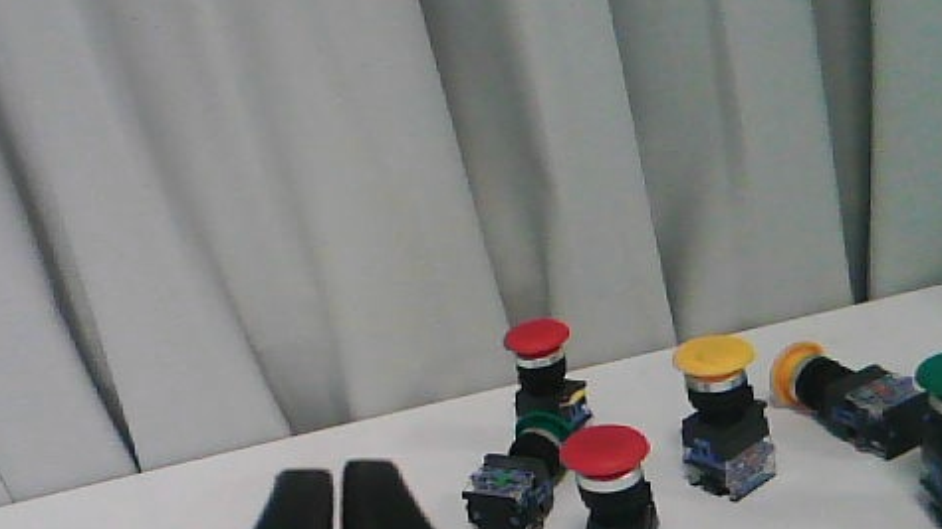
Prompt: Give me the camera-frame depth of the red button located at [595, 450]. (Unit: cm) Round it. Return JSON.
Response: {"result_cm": 44}

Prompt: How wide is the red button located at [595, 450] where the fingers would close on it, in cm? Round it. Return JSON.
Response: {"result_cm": 4}

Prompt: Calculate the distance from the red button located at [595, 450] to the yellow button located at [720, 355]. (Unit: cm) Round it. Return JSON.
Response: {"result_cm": 10}

